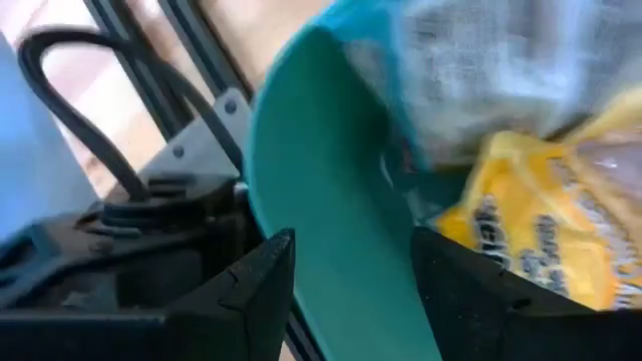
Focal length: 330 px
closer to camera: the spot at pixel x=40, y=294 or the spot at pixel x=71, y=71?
The spot at pixel x=40, y=294, I think.
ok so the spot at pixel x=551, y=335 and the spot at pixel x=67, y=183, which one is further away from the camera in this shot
The spot at pixel x=67, y=183 is the farther one.
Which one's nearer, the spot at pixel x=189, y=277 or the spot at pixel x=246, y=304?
The spot at pixel x=246, y=304 is closer.
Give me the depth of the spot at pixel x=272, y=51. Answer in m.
0.229 m from the camera.
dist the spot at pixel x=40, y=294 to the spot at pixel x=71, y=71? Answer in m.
Best guess: 0.295 m.
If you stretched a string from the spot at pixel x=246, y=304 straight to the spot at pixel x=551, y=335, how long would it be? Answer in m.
~0.050 m
